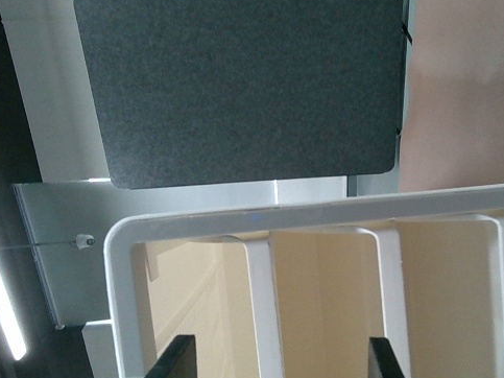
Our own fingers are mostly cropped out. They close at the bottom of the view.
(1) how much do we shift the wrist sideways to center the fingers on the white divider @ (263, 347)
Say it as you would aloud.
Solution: Left one centimetre.
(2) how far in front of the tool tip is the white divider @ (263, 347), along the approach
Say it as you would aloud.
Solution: Four centimetres.
